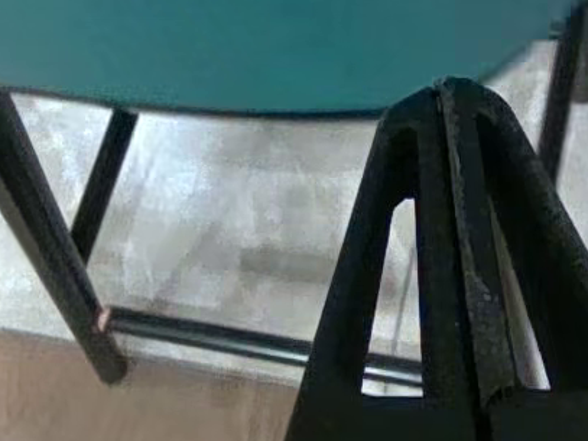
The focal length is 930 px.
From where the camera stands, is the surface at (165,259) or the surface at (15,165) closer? The surface at (15,165)
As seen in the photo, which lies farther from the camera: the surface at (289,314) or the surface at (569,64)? The surface at (289,314)
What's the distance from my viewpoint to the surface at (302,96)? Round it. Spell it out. Thirty-two centimetres
